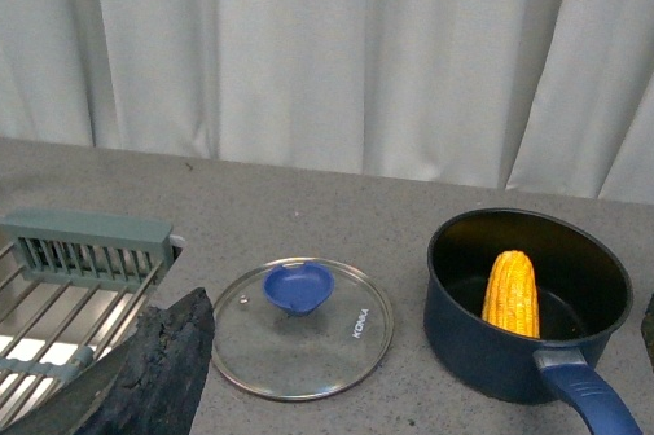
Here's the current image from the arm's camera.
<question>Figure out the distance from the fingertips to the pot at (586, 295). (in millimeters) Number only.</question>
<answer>432</answer>
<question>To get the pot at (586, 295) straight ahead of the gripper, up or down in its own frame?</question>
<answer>down</answer>
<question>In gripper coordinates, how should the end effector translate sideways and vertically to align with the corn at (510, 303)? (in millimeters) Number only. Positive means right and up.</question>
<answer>[101, -210]</answer>
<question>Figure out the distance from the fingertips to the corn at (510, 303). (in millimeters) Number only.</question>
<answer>344</answer>
